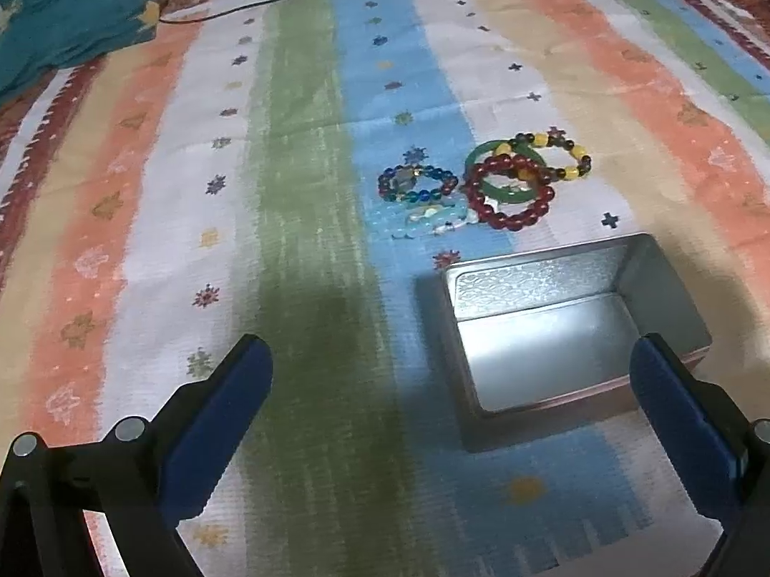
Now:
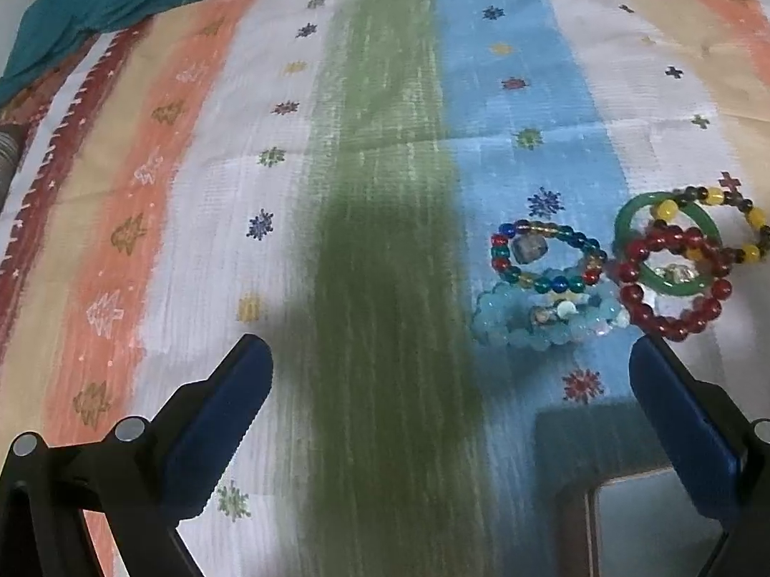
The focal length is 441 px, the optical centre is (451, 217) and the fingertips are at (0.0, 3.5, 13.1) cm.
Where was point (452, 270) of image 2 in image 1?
[351, 198]
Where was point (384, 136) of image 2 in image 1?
[301, 125]
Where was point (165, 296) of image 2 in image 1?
[143, 241]
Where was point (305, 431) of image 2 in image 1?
[254, 306]
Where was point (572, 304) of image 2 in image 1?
[435, 210]
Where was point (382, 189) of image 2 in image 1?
[301, 157]
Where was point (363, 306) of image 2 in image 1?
[292, 223]
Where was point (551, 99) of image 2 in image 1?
[420, 92]
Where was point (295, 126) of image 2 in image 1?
[236, 123]
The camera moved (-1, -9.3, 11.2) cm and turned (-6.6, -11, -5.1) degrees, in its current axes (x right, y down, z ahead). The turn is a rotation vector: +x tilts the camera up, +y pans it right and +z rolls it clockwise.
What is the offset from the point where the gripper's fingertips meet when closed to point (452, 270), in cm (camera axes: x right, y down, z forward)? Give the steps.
In image 1: (351, 198)
Lens distortion: small
Corrected for the turn = (351, 198) rotated by (6.6, 11, 5.1) degrees = (441, 143)
Disparity in y = 143 - 270 = -127 px
Pixels from centre = 143 - 217 = -74 px
Depth = (focal length · move down - pixels from centre · move ahead) / disparity = (441 · (-9.3) - (-74) · 11.2) / (-127) = (-4101.3 - (-828.8)) / (-127) = -3272.5 / (-127) = 25.8 cm
Right of the camera = (x - centre x) · depth / focal length = (452 - 451) · 25.8 / 441 = 0.1 cm
Down from the camera = (y - centre y) · depth / focal length = (270 - 217) · 25.8 / 441 = 3.1 cm
From the fingertips = (right, down, depth) - fingertips = (0.1, 3.1, 25.8) - (0.0, 3.5, 13.1) = (0.1, -0.4, 12.7) cm
Would closing now pinch that exact spot? no
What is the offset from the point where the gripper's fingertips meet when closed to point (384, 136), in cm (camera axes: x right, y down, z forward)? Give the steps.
In image 1: (301, 125)
Lens distortion: too large to triangulate
Estimated depth ≈ 31.8 cm
Right of the camera ≈ -4.9 cm
Down from the camera ≈ -6.0 cm
From the fingertips = (right, down, depth) - fingertips = (-4.9, -6.0, 31.8) - (0.0, 3.5, 13.1) = (-4.9, -9.5, 18.7) cm
Would closing now pinch that exact spot? no
